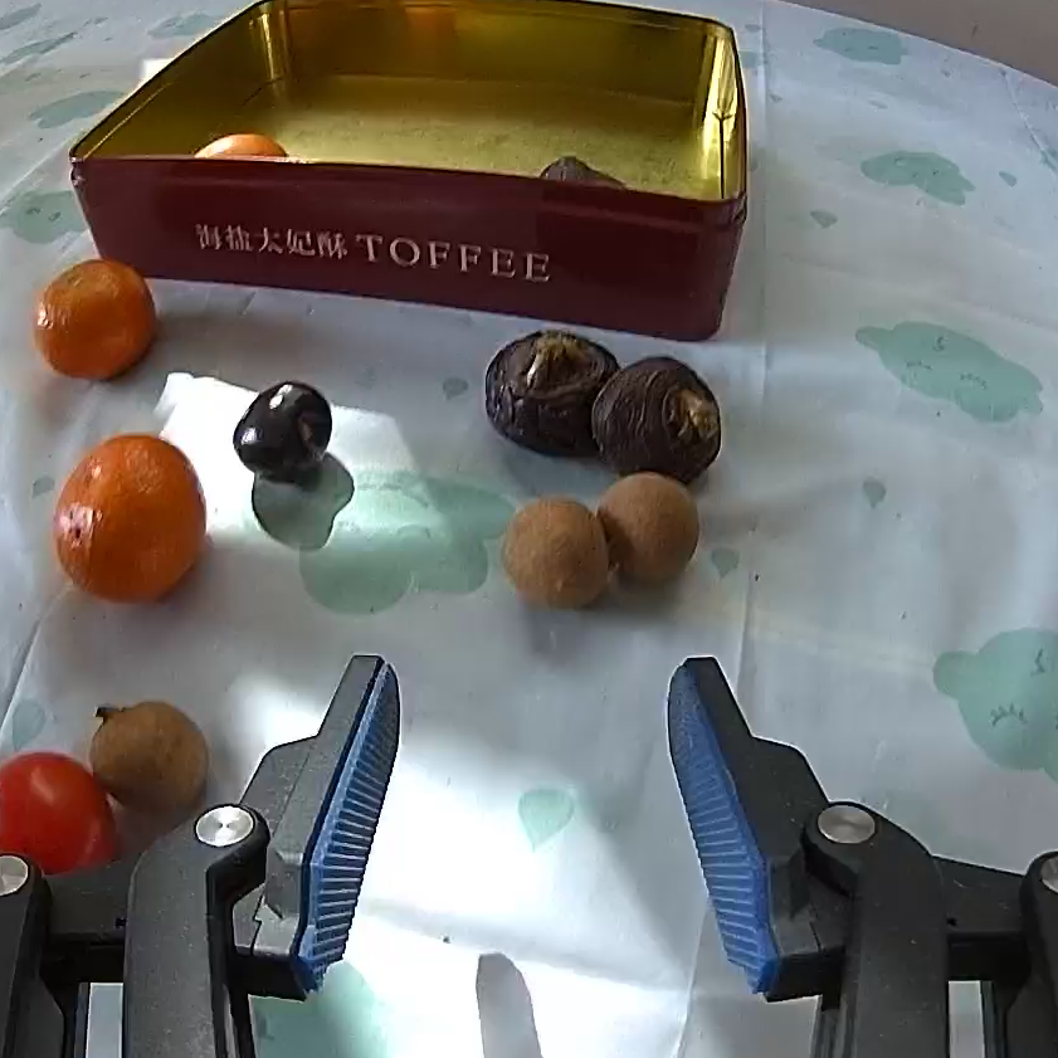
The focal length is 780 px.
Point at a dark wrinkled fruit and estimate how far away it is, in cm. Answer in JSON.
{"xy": [658, 412], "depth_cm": 18.8}
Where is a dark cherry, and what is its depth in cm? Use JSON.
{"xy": [287, 428], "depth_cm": 18.9}
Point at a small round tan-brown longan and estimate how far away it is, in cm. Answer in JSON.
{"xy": [552, 547], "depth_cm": 16.8}
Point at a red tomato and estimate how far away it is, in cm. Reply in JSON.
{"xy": [43, 809], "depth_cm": 12.3}
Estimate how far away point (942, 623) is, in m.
0.179
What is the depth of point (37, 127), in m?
0.350
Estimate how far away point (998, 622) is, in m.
0.178
